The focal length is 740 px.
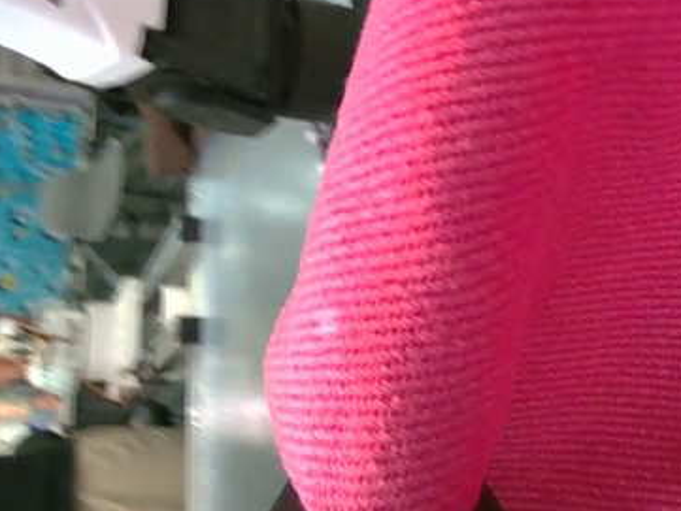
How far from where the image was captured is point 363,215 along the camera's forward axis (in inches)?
2.75

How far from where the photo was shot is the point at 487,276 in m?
0.07

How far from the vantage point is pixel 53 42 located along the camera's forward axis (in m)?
0.29

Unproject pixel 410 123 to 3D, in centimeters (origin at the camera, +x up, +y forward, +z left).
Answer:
(1.2, 6.9, -0.7)

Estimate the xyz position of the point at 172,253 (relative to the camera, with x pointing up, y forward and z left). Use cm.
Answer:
(0.3, 86.6, 19.3)

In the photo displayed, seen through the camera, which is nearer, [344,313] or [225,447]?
[344,313]

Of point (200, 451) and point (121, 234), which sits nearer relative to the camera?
point (200, 451)

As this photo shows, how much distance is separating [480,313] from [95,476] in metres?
1.00

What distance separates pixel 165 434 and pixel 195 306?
286 millimetres

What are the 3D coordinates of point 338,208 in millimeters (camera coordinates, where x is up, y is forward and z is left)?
(5, 71, 0)

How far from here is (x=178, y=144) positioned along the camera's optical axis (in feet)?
2.86

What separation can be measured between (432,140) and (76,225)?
3.21 meters

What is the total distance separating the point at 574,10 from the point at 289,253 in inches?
18.93

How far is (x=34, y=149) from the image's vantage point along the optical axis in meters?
3.56

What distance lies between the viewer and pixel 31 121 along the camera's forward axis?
3.49m

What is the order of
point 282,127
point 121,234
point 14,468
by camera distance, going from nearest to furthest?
point 282,127, point 14,468, point 121,234

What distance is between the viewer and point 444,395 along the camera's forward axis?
70mm

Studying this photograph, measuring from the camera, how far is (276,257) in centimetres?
57.4

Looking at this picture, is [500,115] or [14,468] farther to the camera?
[14,468]

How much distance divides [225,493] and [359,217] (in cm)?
63.8

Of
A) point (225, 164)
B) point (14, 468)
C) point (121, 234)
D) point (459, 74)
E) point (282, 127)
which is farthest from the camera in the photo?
point (121, 234)

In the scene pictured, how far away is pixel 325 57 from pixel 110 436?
2.637 feet

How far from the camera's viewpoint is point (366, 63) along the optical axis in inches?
2.81
